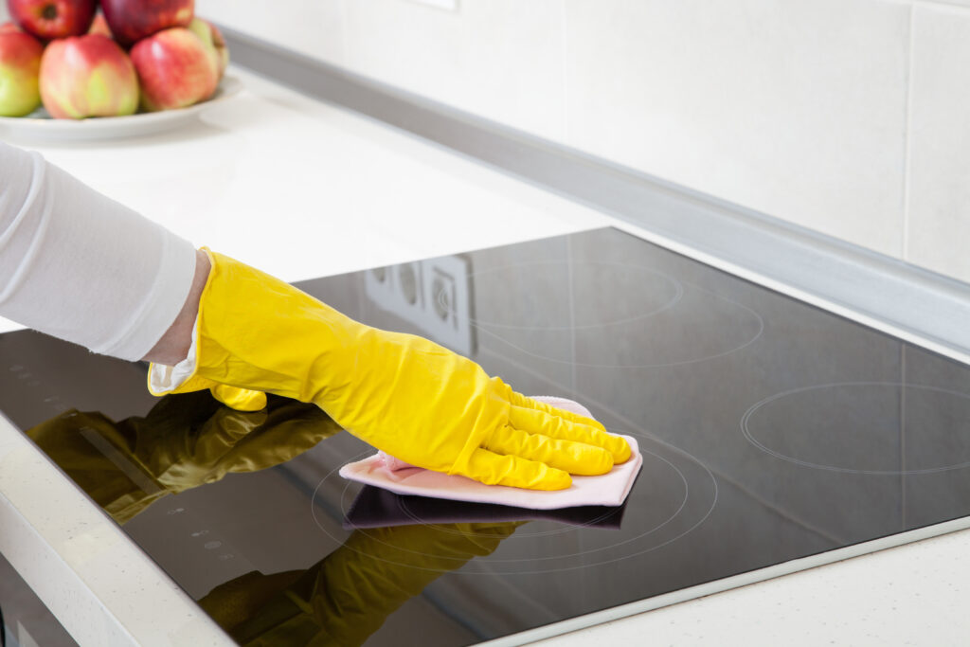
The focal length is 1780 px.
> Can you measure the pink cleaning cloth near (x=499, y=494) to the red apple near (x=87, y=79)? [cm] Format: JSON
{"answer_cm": 88.8}
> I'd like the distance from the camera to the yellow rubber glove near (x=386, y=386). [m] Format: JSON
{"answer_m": 0.959}
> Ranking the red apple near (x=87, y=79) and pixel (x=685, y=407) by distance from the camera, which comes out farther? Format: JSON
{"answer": "red apple near (x=87, y=79)"}
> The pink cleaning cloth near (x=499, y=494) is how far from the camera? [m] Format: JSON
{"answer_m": 0.922}
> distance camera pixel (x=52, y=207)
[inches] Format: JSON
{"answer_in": 35.0}
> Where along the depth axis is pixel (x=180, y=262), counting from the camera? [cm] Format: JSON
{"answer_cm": 92.5}
